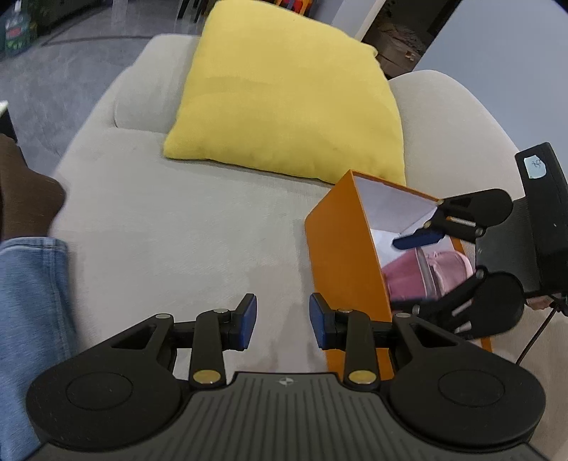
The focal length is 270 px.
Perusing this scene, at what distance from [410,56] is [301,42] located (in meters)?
2.401

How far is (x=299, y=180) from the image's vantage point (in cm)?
43.0

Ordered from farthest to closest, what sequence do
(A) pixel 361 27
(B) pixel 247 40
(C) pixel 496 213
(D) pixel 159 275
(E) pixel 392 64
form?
(E) pixel 392 64
(A) pixel 361 27
(B) pixel 247 40
(D) pixel 159 275
(C) pixel 496 213

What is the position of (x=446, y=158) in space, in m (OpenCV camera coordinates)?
(0.302, -0.149, 0.424)

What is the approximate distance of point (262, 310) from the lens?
305 mm

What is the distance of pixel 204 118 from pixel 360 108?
0.850 ft

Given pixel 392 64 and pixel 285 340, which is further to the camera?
pixel 392 64

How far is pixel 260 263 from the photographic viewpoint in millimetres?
334

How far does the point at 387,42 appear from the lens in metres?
1.874

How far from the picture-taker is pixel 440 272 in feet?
1.107

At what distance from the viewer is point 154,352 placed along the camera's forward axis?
67 millimetres

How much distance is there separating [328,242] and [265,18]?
0.414 meters

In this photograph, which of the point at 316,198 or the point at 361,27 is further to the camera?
the point at 361,27

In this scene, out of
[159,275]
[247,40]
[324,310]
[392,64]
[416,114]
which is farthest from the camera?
[392,64]

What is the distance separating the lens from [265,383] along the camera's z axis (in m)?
0.059

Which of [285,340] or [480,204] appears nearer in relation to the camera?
[480,204]

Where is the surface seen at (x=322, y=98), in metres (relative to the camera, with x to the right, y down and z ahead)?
(0.054, -0.222, 0.381)

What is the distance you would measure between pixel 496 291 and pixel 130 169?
459mm

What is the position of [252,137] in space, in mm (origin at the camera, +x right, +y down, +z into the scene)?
(-53, -147, 368)

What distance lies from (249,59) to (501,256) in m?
0.418

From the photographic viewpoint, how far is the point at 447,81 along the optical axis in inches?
18.30

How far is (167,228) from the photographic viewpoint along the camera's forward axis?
31.4cm

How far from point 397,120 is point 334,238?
0.308m
